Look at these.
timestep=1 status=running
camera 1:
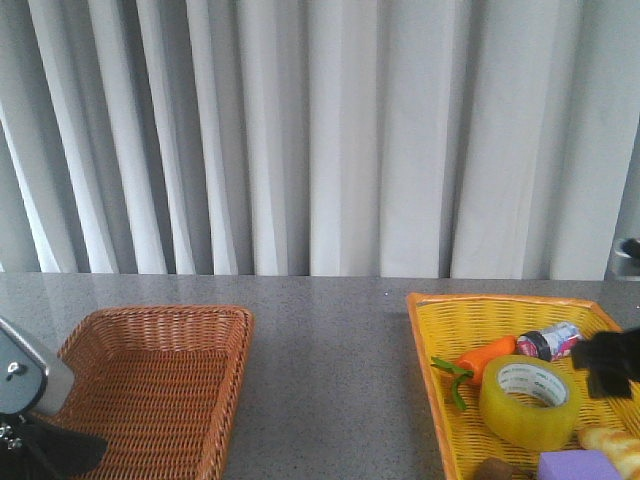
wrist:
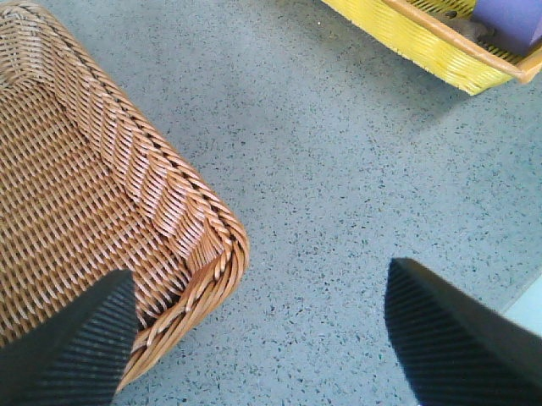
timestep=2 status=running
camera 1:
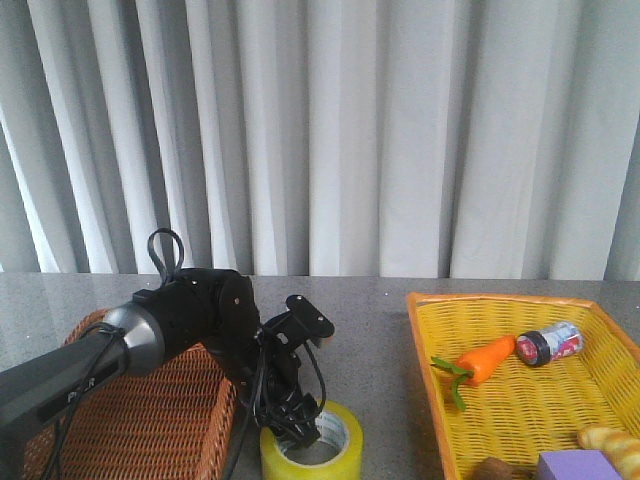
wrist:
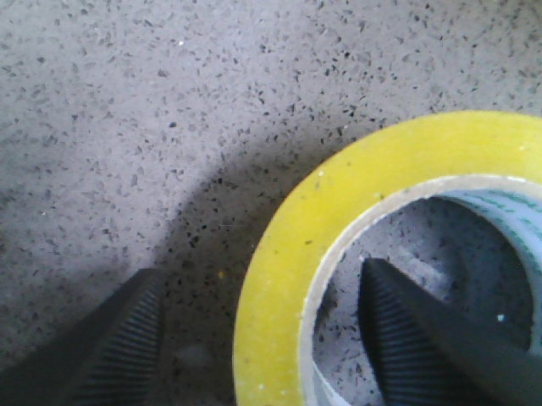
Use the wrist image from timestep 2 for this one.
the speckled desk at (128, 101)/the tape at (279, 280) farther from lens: the speckled desk
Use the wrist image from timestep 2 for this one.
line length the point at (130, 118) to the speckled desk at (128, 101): 0.7 centimetres
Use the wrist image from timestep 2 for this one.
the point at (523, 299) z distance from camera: 14.7 centimetres
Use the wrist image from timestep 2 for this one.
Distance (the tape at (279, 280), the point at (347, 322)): 6.0 centimetres
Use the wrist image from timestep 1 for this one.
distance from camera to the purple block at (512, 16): 36.1 centimetres
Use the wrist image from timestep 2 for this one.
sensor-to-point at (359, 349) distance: 14.9 centimetres
